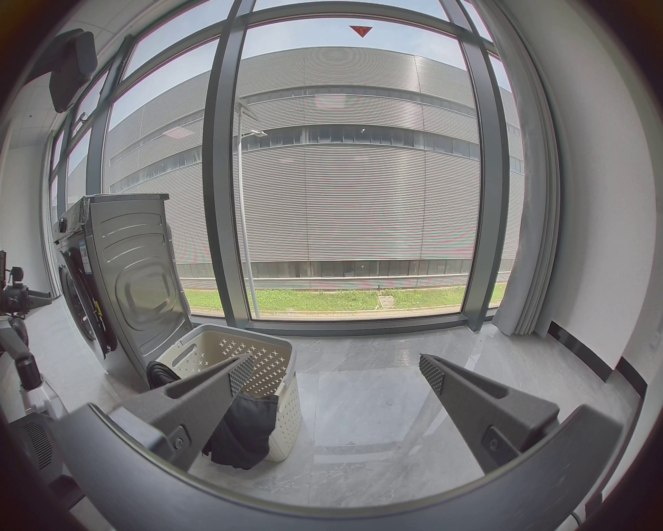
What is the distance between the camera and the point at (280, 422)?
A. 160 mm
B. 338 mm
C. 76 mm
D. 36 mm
B

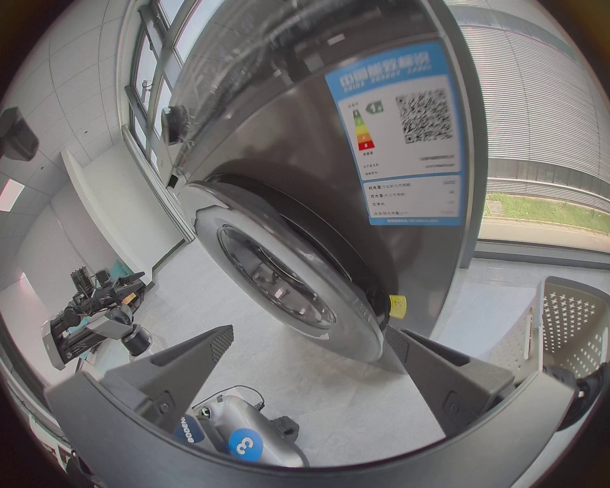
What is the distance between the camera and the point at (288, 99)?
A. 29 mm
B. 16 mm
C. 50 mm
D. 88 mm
D

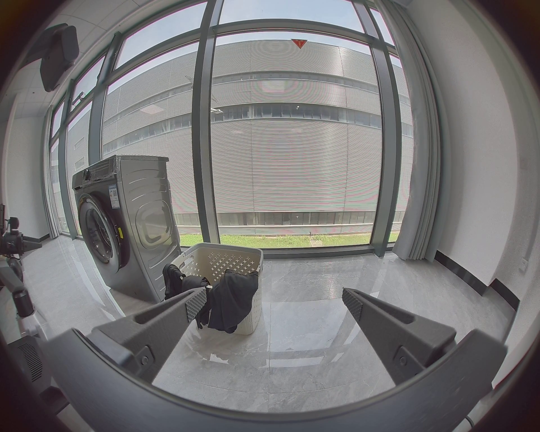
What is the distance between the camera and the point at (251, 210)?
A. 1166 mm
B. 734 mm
A

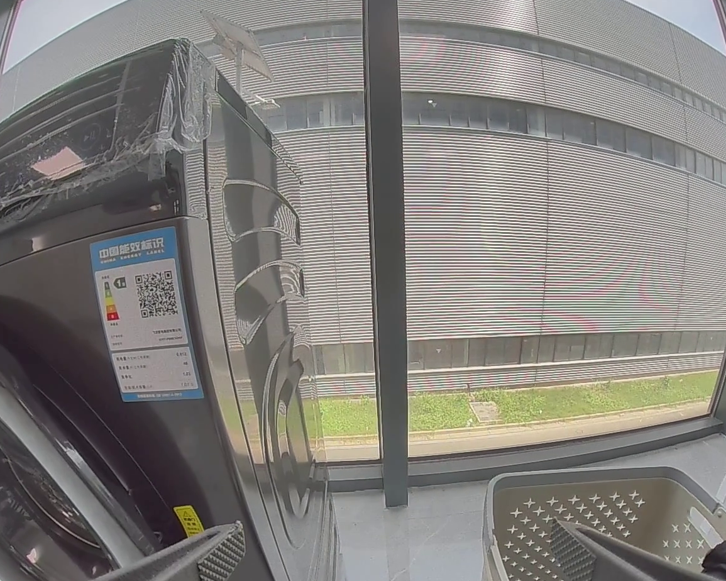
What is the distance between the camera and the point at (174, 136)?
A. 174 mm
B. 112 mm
A

